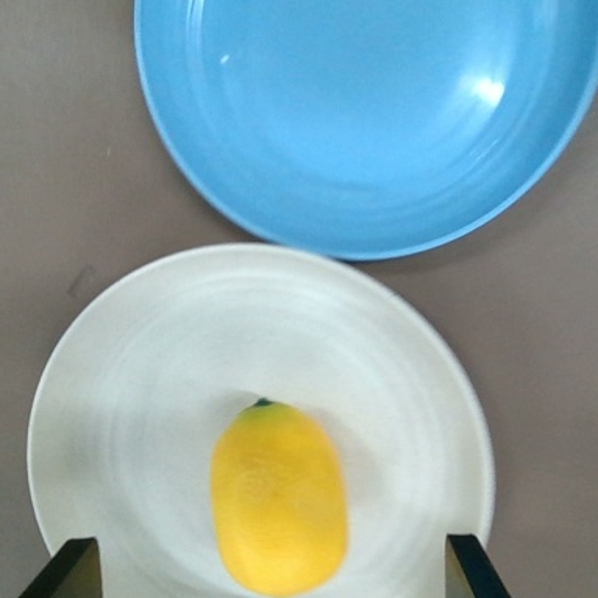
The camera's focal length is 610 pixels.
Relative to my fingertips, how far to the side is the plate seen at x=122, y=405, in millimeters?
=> Left 86 millimeters
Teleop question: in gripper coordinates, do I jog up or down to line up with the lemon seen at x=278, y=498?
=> Down
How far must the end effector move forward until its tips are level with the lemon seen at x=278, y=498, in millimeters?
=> 86 millimeters
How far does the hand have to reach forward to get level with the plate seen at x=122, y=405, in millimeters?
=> 149 millimeters
